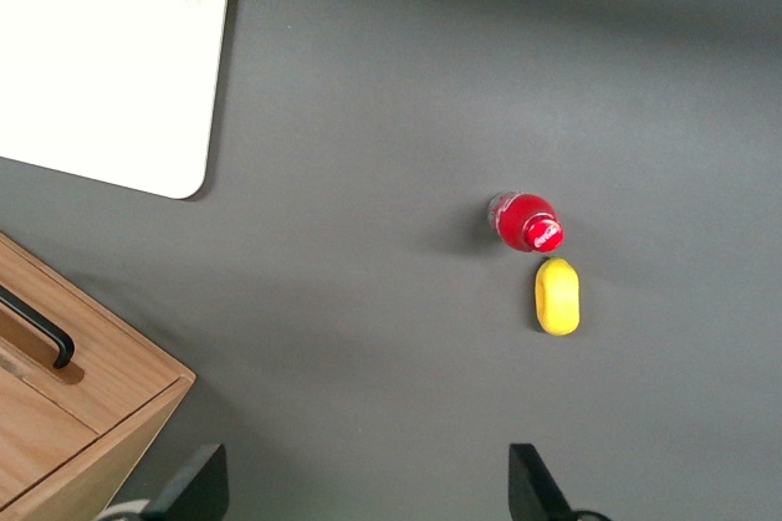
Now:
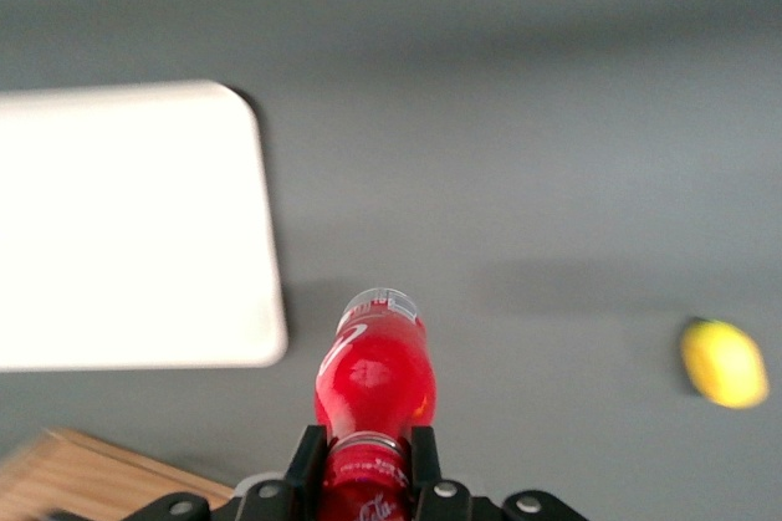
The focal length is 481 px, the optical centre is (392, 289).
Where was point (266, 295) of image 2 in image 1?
[198, 138]
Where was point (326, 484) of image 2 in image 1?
on the gripper
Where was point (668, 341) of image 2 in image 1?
[522, 275]
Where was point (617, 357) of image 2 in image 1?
[478, 278]
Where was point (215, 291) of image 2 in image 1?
[156, 123]
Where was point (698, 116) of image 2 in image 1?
[577, 84]
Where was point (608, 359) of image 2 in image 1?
[470, 279]
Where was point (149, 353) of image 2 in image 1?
[81, 165]
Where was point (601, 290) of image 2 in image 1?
[476, 212]
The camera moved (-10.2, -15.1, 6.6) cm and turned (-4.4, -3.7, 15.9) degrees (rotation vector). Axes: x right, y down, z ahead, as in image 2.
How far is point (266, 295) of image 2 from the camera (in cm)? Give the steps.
Same point in image 1: (198, 138)
Lens distortion: small
With the camera's turn undone = (198, 138) rotated by (4.4, 3.7, -15.9) degrees = (190, 157)
Parallax in y = 157 − 295 = -138 px
Pixels from centre = 157 − 289 = -132 px
Depth = (focal length × move down − pixels from centre × move ahead) / parallax = (481 × (-15.1) − (-132) × 6.6) / (-138) = (-7263.1 − (-871.2)) / (-138) = -6391.9 / (-138) = 46.3 cm
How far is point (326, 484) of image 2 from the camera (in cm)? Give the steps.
Same point in image 1: it moves with the camera, so can't triangulate
Depth by eye ≈ 12.5 cm
